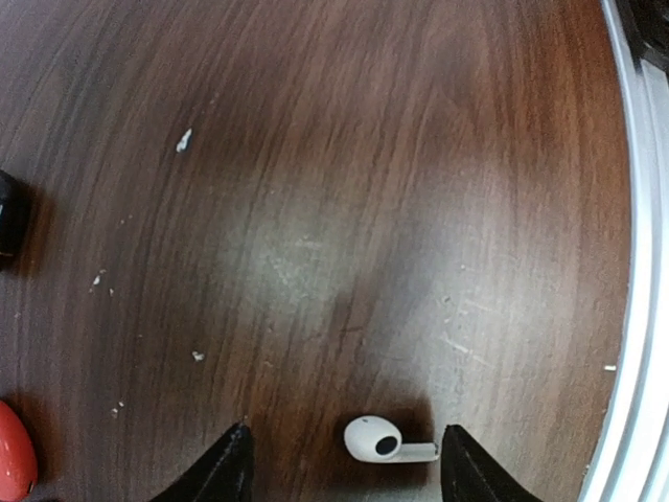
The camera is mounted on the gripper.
Q1. How far left or right of the fingertips is the white earbud at (372, 439)?
A1. 0.3 in right

